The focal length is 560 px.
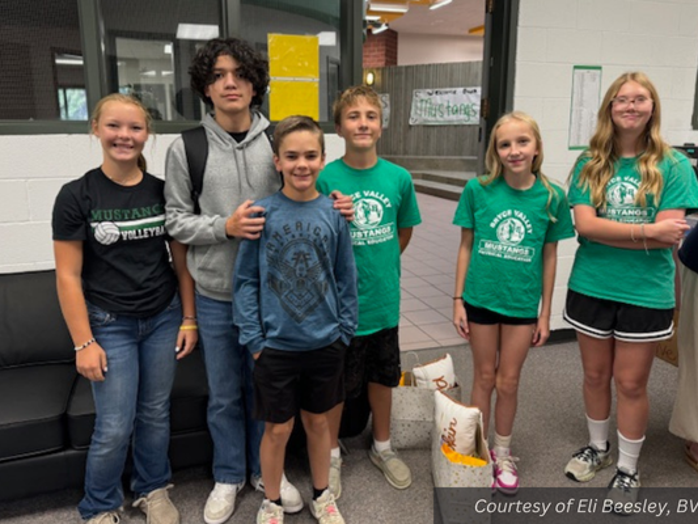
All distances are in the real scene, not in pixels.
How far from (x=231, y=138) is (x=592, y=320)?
134cm

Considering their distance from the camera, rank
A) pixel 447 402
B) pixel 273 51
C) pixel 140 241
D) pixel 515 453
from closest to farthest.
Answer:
pixel 140 241 → pixel 447 402 → pixel 515 453 → pixel 273 51

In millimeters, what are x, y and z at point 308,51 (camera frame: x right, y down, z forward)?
(-200, -1032, 2730)

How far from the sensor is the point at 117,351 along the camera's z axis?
163 centimetres

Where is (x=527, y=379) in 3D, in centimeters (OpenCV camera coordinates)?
(94, 62, 296)

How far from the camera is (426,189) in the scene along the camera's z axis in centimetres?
985

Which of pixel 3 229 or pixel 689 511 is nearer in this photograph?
pixel 689 511

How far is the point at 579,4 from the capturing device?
3.09 meters

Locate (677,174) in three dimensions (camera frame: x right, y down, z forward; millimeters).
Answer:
(1037, -275, 1773)

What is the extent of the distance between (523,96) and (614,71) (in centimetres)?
60

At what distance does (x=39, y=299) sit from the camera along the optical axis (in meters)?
2.29

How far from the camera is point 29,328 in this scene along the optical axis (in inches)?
87.5

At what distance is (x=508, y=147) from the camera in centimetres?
184

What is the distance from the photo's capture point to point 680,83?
3.40 m

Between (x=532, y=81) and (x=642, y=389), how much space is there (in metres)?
1.87

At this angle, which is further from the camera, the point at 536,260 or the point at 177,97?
the point at 177,97

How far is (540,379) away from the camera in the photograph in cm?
296

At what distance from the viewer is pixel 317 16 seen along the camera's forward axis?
9.11 ft

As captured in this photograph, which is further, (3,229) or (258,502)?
(3,229)

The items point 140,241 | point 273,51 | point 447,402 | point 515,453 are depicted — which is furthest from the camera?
point 273,51

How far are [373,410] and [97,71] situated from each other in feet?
6.10

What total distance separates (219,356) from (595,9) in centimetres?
282

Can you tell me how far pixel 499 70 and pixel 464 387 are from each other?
1744mm
